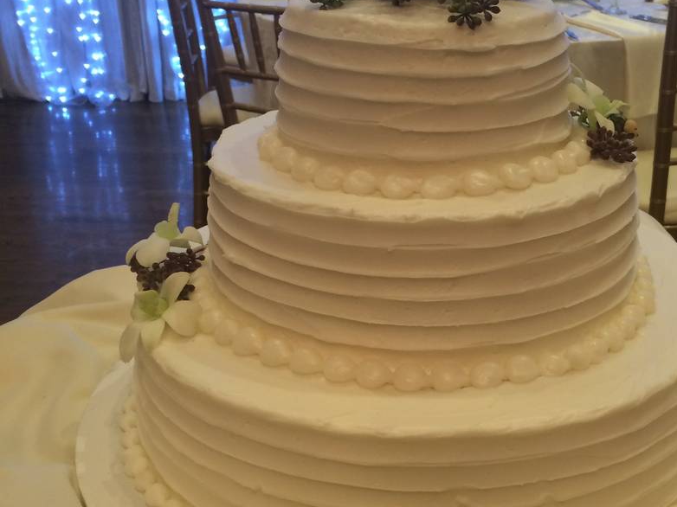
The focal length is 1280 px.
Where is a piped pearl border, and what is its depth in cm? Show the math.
Pixel: (427, 371)
Endpoints: (205, 333), (645, 323)
Apparent size = sqrt((645 - 205)**2 + (333 - 323)**2) = 440 px
True size ~ 26.7 cm
Depth = focal length * true size / apparent size = 1280 * 26.7 / 440 = 77.7 cm
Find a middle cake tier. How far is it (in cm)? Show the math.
Pixel: (422, 273)
Endpoints: (211, 259), (647, 284)
Apparent size = sqrt((647 - 211)**2 + (284 - 259)**2) = 437 px
True size ~ 26.3 cm
Depth = focal length * true size / apparent size = 1280 * 26.3 / 437 = 77.0 cm
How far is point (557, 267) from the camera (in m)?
0.77
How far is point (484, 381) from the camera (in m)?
0.77
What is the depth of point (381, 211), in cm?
75.1
